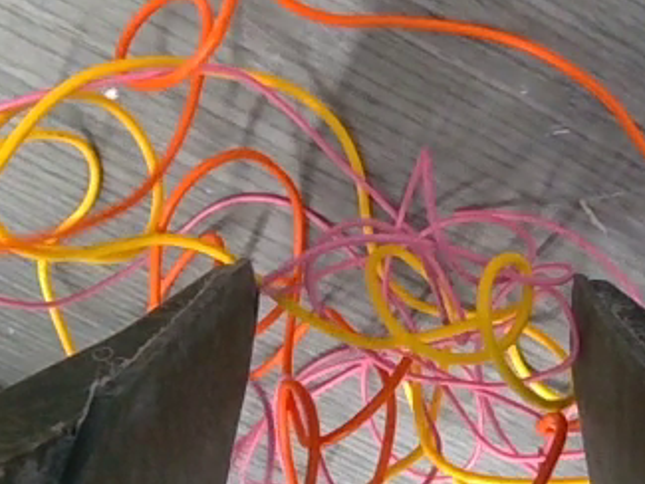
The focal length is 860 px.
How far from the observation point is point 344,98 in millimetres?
159

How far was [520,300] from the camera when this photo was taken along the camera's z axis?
166mm

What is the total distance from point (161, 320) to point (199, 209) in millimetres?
63

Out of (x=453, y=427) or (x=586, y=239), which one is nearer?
(x=586, y=239)

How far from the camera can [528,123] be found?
0.152m

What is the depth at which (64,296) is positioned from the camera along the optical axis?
0.670 ft

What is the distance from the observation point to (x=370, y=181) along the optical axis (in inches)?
6.60

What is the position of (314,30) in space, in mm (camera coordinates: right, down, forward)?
(-1, -38, 154)

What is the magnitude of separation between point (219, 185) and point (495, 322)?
6.2 centimetres

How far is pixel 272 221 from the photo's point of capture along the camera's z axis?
0.178 metres

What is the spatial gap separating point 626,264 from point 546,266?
15 mm

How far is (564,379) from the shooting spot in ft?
0.586

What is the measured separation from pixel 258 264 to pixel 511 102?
2.57 inches

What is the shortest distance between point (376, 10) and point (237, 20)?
0.026m

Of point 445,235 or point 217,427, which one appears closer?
point 217,427

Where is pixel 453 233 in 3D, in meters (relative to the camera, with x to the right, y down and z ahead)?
(0.026, -0.002, 0.168)

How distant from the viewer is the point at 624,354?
10.4cm

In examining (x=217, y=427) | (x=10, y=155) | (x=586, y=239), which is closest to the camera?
(x=217, y=427)

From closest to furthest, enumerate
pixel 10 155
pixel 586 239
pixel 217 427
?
pixel 217 427 < pixel 586 239 < pixel 10 155

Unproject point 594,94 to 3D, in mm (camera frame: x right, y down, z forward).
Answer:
(48, -26, 146)

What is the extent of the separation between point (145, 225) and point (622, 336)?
4.31 inches

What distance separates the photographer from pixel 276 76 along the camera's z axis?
161 millimetres

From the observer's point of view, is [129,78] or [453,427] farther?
[453,427]
